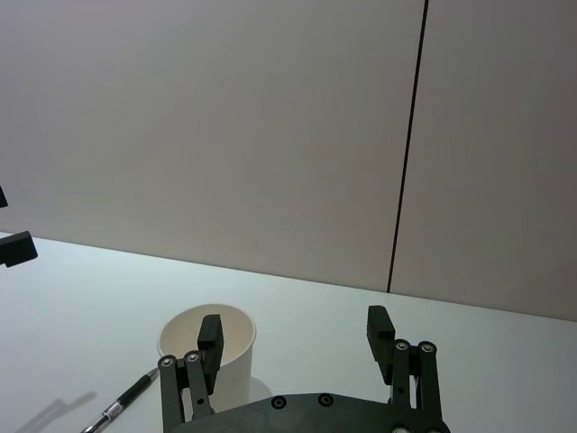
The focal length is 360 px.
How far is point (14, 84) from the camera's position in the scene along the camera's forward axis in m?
0.597

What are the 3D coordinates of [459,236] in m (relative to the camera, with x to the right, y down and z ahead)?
(0.250, 0.029, 0.512)

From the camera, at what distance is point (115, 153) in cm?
61.2

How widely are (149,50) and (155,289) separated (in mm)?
374

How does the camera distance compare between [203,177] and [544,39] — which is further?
[203,177]

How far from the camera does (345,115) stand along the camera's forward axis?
19.09 inches

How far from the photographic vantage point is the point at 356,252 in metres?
0.569

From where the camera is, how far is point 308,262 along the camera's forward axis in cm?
60.4

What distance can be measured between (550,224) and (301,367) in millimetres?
379

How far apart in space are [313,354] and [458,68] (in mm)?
402

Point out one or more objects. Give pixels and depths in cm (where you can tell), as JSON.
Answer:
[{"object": "cup", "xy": [236, 347]}, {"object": "black pen", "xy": [122, 407], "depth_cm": 38.6}]

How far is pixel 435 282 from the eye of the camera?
0.554 meters

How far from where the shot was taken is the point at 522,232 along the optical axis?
0.483m

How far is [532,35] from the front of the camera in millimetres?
390

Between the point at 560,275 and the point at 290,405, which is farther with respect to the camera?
the point at 560,275

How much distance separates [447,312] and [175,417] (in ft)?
1.689

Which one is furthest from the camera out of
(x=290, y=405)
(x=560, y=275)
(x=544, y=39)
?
(x=560, y=275)

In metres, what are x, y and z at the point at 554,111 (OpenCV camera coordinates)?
(0.314, -0.124, 0.413)
